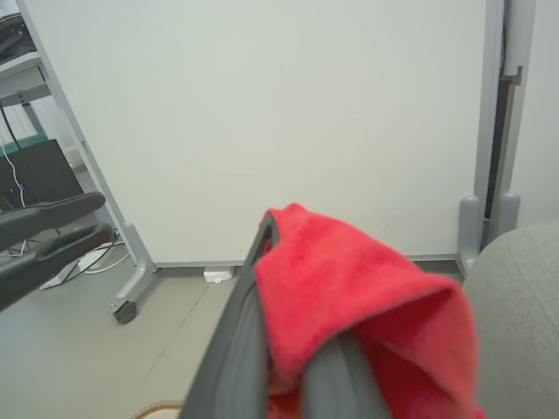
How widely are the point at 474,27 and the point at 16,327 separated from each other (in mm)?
1524

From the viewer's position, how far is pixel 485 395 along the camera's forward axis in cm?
30.8

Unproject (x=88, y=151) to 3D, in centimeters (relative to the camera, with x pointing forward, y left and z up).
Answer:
(81.6, 55.2, 16.8)

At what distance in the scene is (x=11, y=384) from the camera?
28.96 inches

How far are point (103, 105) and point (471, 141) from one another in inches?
34.77

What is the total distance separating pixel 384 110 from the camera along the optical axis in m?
0.59

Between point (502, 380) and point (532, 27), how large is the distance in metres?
0.58

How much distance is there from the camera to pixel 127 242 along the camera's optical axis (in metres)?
0.93

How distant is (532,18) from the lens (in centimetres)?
45.5

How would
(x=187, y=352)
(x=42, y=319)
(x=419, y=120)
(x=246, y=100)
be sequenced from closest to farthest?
(x=419, y=120)
(x=246, y=100)
(x=187, y=352)
(x=42, y=319)

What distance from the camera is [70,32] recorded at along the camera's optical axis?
0.66m

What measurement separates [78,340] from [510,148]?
123.0 centimetres

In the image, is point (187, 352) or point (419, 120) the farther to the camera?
point (187, 352)

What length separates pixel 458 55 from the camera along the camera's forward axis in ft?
1.67

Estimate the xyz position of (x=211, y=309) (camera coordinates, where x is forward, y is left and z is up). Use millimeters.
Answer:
(837, 201, -293)

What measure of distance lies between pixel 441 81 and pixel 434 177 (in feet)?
0.67

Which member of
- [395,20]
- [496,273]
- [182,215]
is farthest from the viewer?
[182,215]

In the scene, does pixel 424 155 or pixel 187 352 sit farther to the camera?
pixel 187 352

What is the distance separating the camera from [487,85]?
0.52 meters

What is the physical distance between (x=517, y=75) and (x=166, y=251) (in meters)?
1.02

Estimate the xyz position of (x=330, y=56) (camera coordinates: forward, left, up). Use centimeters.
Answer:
(56.1, -10.1, 30.9)

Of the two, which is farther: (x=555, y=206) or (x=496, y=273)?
(x=555, y=206)

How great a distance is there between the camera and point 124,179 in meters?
0.84
